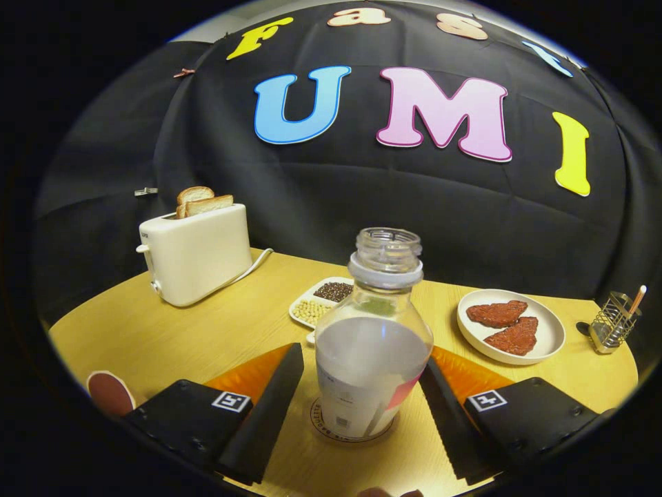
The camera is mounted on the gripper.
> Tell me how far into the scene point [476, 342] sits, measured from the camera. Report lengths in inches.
Maybe 8.3 inches.
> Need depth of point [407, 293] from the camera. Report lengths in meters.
The depth is 0.092 meters.
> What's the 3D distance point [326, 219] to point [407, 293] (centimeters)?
Somewhere around 51.2 centimeters.
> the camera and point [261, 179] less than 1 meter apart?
yes
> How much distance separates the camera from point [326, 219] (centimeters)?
59.0 centimeters, roughly.
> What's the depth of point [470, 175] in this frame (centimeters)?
43.2 centimeters or so.
